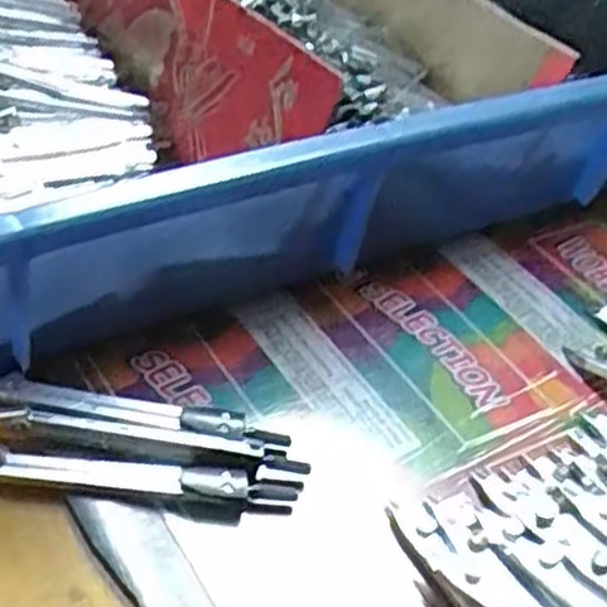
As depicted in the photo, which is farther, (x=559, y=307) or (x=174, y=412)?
(x=559, y=307)

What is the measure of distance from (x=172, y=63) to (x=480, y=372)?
207mm

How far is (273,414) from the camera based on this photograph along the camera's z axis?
33.4 centimetres

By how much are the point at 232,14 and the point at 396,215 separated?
0.384 ft

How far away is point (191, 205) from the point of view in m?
0.305

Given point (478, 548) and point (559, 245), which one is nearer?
point (478, 548)

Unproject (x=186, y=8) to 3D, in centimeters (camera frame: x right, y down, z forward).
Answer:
(-5.8, -14.0, 42.5)

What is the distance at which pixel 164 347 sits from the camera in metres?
0.347

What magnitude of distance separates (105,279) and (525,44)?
22.4 centimetres

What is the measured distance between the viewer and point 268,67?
383mm

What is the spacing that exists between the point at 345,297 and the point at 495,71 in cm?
12.5

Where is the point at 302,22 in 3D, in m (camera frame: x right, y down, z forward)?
(-0.003, -0.122, 0.398)

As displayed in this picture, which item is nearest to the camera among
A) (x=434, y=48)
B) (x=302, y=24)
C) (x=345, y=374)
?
(x=345, y=374)

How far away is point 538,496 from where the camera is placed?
313 mm

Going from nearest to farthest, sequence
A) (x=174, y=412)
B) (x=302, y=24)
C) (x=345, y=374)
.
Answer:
1. (x=174, y=412)
2. (x=345, y=374)
3. (x=302, y=24)

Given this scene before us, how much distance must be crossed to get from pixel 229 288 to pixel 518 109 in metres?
0.134

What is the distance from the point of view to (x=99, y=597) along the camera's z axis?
0.850 ft

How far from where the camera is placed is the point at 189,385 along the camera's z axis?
13.25 inches

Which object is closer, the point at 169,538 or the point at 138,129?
the point at 169,538

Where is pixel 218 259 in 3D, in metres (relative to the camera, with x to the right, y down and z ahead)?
(-0.034, -0.017, 0.345)

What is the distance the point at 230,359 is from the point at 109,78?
0.573ft

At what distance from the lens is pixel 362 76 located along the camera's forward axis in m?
0.377

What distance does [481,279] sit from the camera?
419 millimetres
